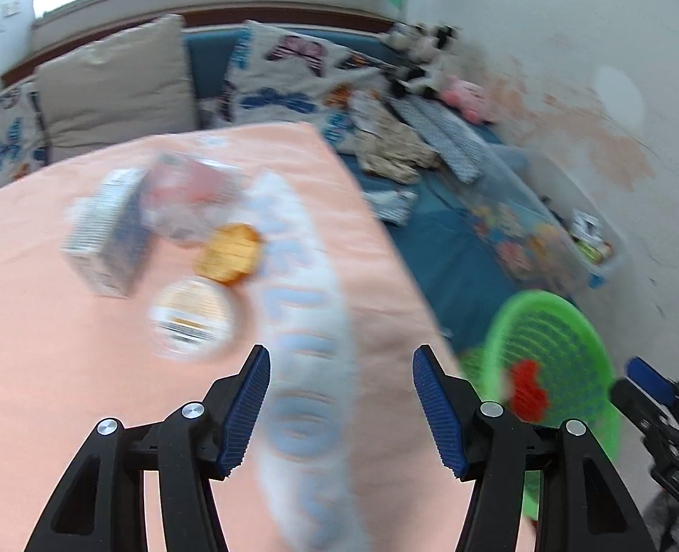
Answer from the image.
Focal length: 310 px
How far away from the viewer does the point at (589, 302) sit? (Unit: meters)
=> approx. 0.72 meters
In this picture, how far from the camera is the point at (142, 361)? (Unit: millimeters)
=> approx. 199 millimeters
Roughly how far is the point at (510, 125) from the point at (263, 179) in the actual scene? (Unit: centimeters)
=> approx. 97 centimeters
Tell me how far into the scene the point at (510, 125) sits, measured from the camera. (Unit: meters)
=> approx. 0.88 meters
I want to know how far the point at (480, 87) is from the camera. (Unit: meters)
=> approx. 0.89 meters
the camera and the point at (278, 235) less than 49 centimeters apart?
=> yes
